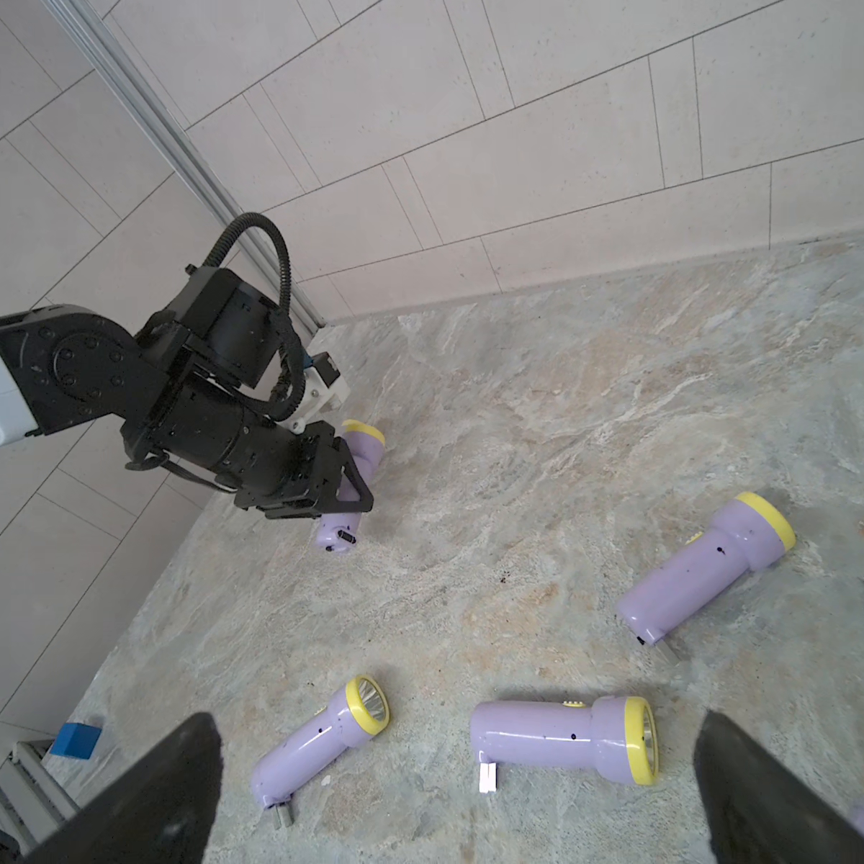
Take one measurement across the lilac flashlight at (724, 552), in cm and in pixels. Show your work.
Real size ≈ 12.3 cm
Edges: (630, 628), (777, 511)
Apparent size = √((777 − 630)² + (628 − 511)²) = 188 px
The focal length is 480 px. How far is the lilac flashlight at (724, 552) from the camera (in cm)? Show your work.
Depth = focal length × real size / apparent size = 480 × 12.3 / 188 = 31.4 cm
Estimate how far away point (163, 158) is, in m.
0.724
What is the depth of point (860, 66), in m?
0.399
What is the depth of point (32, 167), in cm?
60.8
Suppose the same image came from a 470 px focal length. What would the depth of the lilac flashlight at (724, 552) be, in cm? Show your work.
Depth = focal length × real size / apparent size = 470 × 12.3 / 188 = 30.8 cm
